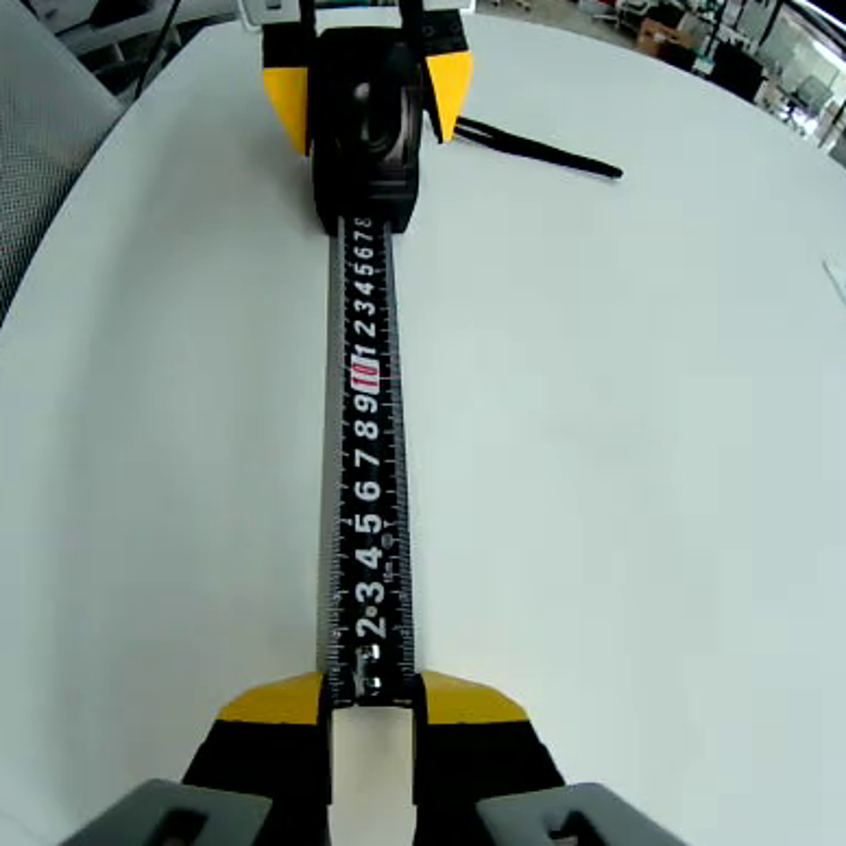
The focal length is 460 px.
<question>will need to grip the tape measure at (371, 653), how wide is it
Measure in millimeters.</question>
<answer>22 millimeters.</answer>
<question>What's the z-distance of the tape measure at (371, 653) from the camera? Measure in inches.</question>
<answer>4.6 inches.</answer>
